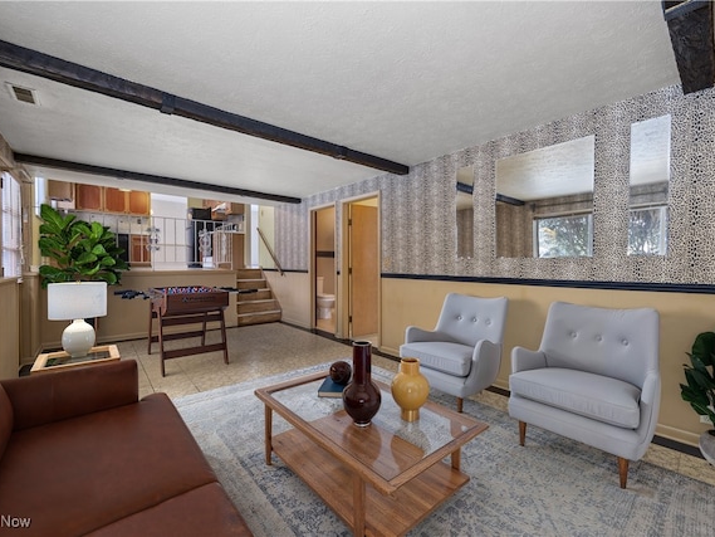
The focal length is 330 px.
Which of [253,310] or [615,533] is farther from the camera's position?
[253,310]

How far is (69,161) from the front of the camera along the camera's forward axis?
390 centimetres

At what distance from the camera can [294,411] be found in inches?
70.3

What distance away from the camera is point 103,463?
1.25 metres

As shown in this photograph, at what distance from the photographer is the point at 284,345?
4821 mm

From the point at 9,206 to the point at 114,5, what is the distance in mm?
3188

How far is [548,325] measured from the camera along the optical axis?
2463 mm

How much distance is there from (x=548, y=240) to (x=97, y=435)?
10.7ft

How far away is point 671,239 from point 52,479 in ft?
11.4

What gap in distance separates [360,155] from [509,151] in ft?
4.96

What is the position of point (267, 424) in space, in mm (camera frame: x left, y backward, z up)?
(534, -1992, -924)

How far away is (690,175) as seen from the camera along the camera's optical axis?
2.17 metres

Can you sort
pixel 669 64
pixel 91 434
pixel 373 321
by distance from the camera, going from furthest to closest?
1. pixel 373 321
2. pixel 669 64
3. pixel 91 434

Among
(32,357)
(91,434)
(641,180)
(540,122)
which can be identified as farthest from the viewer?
(32,357)

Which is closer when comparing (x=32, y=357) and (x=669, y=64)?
(x=669, y=64)

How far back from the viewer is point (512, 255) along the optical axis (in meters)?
3.12

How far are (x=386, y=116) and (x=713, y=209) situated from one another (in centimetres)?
231

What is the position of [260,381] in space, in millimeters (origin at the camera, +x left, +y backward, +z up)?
(954, -3325, -1120)

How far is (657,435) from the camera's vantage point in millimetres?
2298

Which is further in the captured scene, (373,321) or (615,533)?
(373,321)

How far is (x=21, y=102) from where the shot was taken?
2.50m

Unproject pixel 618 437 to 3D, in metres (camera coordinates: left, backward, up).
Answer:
(-1.37, -1.73, -0.88)

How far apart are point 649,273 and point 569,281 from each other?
1.67 ft
